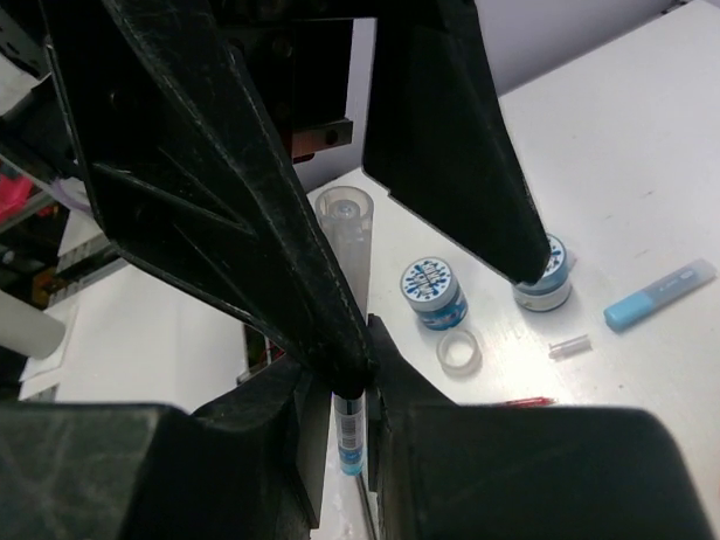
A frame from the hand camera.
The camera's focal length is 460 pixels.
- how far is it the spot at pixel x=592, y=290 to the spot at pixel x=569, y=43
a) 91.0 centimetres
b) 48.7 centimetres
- b
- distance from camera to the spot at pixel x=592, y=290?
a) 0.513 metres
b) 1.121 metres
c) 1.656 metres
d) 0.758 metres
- a
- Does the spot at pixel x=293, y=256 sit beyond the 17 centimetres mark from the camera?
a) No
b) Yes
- a
